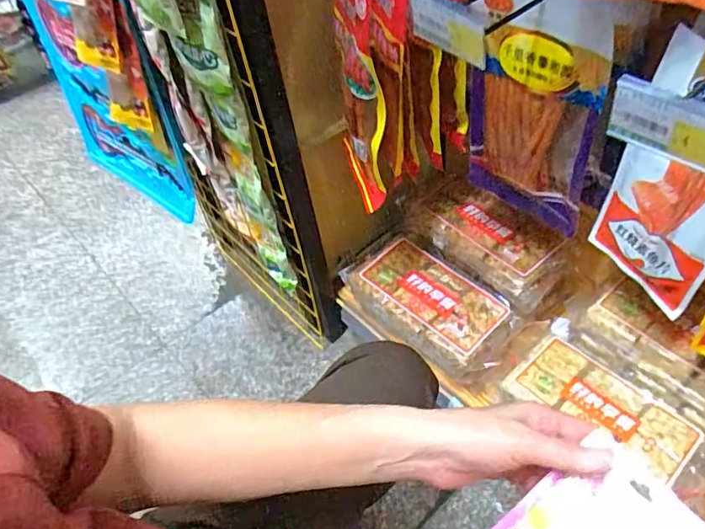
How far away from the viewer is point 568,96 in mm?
555

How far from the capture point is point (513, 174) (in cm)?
67.4

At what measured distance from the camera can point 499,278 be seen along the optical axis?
0.811 meters

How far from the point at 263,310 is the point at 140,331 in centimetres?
26.3

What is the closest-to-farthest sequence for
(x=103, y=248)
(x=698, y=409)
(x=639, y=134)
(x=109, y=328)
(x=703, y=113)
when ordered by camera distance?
(x=703, y=113) < (x=639, y=134) < (x=698, y=409) < (x=109, y=328) < (x=103, y=248)

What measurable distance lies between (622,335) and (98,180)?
1453 millimetres

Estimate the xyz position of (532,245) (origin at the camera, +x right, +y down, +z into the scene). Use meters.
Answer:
(0.286, -0.030, 0.824)

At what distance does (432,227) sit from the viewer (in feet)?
2.880

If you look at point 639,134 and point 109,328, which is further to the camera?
point 109,328

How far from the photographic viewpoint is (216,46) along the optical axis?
0.597 metres

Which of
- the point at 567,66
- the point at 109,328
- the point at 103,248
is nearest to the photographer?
the point at 567,66

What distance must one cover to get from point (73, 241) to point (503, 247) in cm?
112.6

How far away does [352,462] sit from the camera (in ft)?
1.178

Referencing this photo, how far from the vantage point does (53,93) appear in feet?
6.564

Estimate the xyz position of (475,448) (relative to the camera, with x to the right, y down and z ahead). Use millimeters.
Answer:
(80, 119, 332)

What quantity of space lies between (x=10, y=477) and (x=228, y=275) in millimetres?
1047

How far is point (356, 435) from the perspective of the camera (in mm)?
358

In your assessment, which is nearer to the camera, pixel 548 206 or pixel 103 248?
pixel 548 206

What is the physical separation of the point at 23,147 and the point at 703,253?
1.966 metres

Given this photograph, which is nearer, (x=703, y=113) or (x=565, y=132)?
(x=703, y=113)

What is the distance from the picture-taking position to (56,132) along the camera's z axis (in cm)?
185.3

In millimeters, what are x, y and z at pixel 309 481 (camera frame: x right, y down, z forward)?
(-30, 152, 370)

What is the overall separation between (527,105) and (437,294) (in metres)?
0.330
